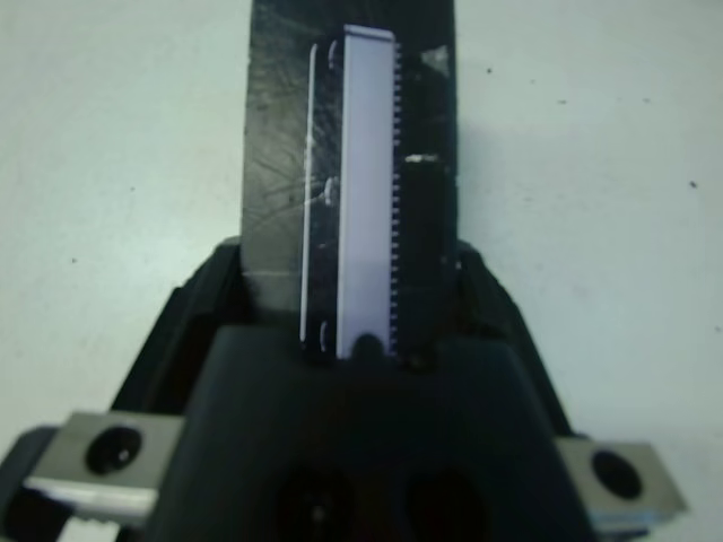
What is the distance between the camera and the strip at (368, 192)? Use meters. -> about 0.09 meters
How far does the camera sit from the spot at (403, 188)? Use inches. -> about 3 inches
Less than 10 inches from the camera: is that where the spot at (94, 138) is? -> yes
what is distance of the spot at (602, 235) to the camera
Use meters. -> about 0.11 meters
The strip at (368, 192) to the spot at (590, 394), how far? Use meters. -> about 0.09 meters
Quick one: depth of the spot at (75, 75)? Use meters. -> about 0.12 meters
